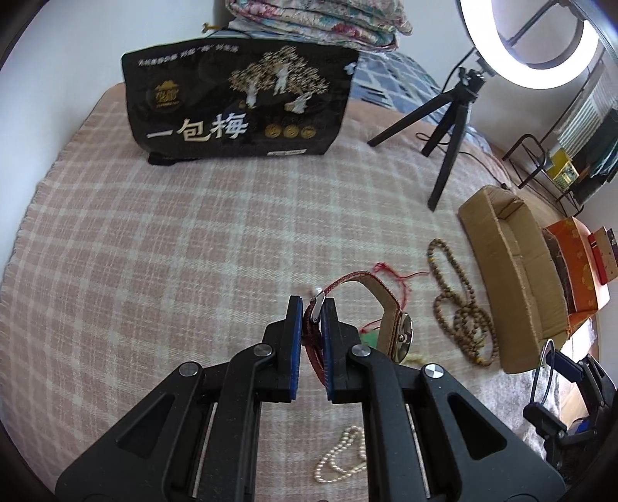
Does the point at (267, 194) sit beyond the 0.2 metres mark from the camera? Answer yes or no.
Yes.
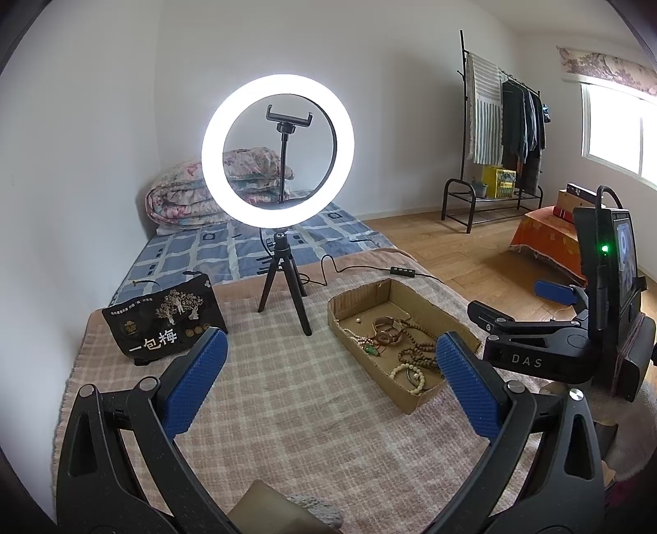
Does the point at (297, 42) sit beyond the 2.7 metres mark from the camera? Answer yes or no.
No.
